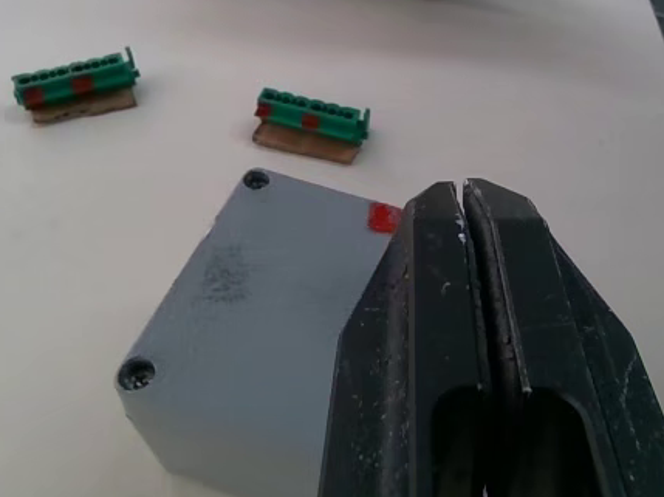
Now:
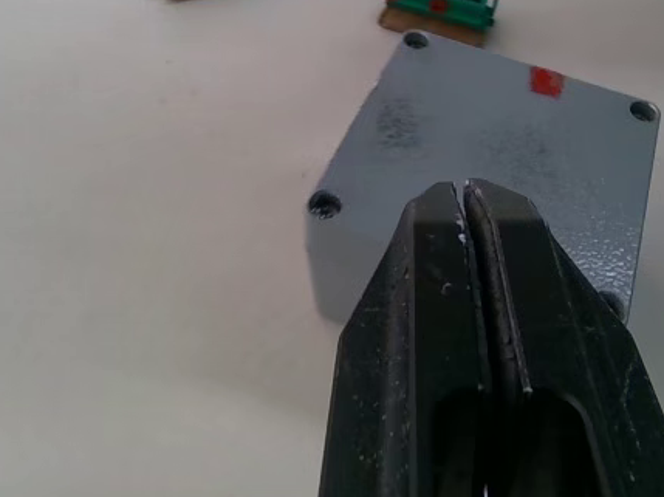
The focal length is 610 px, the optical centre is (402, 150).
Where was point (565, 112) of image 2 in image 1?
hidden
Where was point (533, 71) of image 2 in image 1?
[372, 208]
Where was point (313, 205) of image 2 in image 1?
[125, 373]
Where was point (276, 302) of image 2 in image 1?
[115, 462]
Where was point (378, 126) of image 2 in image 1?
[205, 278]
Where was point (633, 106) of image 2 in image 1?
hidden
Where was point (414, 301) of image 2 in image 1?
on the gripper
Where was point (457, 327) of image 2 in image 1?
on the gripper
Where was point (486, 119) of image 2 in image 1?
[318, 264]
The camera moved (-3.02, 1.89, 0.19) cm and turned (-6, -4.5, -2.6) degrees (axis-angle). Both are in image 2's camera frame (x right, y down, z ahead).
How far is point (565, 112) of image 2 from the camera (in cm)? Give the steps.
Match in image 1: hidden, so can't triangulate
Depth ≈ 15.2 cm
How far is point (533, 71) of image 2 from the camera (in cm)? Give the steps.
Match in image 1: (372, 208)
Lens distortion: small
With the camera's turn undone = (372, 208) rotated by (6, 4.5, 2.6) degrees = (419, 144)
Parallax in x = 419 − 533 = -114 px
Pixels from centre = 419 − 402 = 17 px
Depth = (focal length × move right − pixels from centre × move ahead) / parallax = (610 × (-3.02) − 17 × 0.19) / (-114) = (-1842.2 − 3.23) / (-114) = -1845.43 / (-114) = 16.2 cm
